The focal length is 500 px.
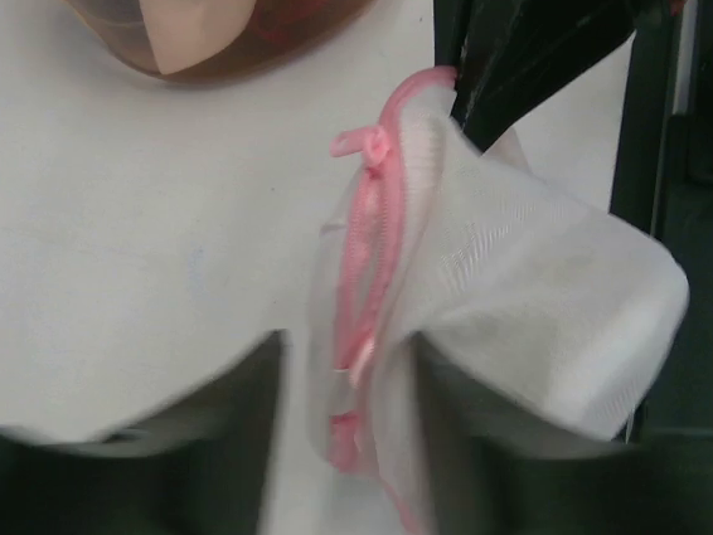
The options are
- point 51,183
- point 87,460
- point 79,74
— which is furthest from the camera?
point 79,74

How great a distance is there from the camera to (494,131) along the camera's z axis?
0.188 m

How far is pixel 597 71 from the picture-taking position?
1.365 ft

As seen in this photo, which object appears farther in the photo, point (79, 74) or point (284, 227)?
point (79, 74)

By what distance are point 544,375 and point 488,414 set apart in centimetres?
7.4

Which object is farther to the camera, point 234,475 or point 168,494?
point 234,475

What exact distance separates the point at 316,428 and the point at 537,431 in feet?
0.916

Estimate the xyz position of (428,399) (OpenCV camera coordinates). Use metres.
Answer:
(0.018, 0.032, 0.120)

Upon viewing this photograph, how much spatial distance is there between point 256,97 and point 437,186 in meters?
0.344

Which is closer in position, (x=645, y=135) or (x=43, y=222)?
(x=645, y=135)

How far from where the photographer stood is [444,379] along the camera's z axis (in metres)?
0.104

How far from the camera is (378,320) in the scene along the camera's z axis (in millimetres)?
141

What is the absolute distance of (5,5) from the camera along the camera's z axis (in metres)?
0.535

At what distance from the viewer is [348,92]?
1.433 ft

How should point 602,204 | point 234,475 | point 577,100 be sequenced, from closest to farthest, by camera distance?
point 234,475
point 602,204
point 577,100

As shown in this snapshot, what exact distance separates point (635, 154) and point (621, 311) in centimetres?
28.3

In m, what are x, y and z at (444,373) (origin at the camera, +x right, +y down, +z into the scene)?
(0.019, 0.023, 0.108)

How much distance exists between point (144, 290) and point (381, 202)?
1.017ft

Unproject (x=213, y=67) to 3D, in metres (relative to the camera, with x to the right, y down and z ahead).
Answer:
(-0.125, -0.175, 0.435)

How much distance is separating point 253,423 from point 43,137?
1.561 ft

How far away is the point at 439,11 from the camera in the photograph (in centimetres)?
17.0

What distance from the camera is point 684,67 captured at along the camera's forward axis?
15.97 inches

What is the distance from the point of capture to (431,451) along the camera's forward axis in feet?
0.386
